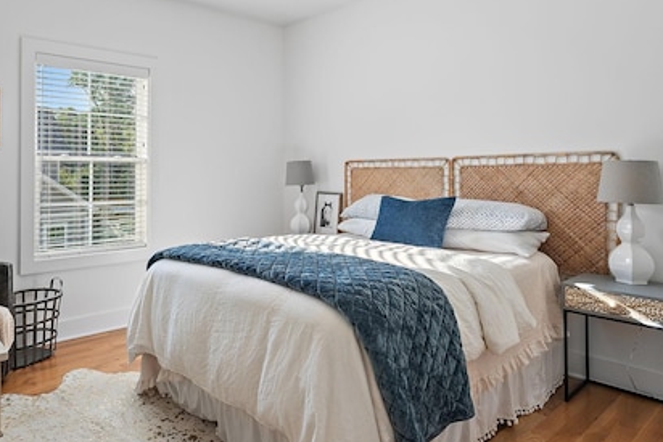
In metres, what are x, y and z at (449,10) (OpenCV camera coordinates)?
(0.85, -1.56, 3.68)

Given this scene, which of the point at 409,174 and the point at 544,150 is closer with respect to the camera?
the point at 544,150

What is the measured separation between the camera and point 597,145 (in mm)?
3122

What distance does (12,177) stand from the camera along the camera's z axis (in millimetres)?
3119

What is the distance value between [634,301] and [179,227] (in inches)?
125

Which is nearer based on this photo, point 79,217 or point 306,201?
point 79,217

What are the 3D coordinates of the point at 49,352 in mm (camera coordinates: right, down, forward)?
(-1890, 886, 3077)

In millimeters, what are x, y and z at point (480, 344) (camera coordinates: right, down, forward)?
(603, 512, 2192)

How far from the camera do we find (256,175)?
15.6 ft

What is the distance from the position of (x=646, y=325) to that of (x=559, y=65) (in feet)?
5.23

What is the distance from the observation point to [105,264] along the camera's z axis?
364 cm

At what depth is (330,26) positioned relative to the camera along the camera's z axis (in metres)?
4.46

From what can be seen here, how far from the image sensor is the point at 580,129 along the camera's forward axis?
318 centimetres

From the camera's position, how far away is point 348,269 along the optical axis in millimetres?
2086

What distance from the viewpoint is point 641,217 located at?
3006 mm

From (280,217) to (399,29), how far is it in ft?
7.02

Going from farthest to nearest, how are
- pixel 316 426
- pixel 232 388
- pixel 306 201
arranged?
pixel 306 201 > pixel 232 388 > pixel 316 426

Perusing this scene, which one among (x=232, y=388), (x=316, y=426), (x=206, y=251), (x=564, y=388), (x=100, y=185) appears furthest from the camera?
(x=100, y=185)

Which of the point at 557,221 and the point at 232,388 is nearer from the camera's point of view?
the point at 232,388

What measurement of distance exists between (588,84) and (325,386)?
8.40 feet

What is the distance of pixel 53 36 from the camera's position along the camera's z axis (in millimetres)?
3242

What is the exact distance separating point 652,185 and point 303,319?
201 centimetres

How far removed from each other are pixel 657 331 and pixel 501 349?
1.27 m
